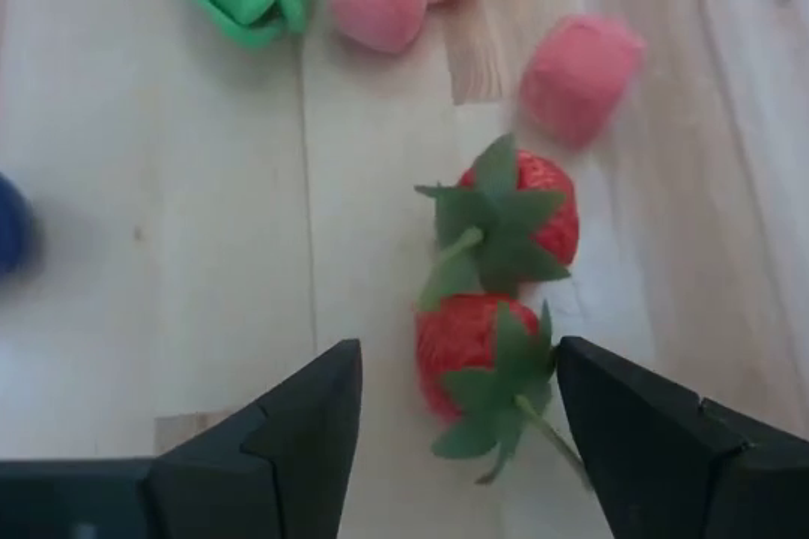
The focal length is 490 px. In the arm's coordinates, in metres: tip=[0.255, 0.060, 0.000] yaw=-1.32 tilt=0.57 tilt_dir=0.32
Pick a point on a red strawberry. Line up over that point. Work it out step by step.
Red strawberry: pixel (459, 327)
Spot straight below the gripper: (462, 355)
Error right in the picture ≈ -0.001 m
Error up in the picture ≈ 0.005 m
Picture right, in the arm's axes = (cos(yaw), sin(yaw)) = (cos(-1.32), sin(-1.32)) = (0.248, -0.969)
Picture up, in the arm's axes = (-sin(yaw), cos(yaw)) = (0.969, 0.248)
Move = error right * picture right + error up * picture up = -0.001 * (0.248, -0.969) + 0.005 * (0.969, 0.248) = (0.005, 0.002) m
Goal = tip + move = (0.255, 0.060) + (0.005, 0.002) = (0.260, 0.062) m
Length of the move = sqrt(0.005^2 + 0.002^2) = 0.005 m
Lined up before moving (within 0.02 m)? 0.005 < 0.02, so yes
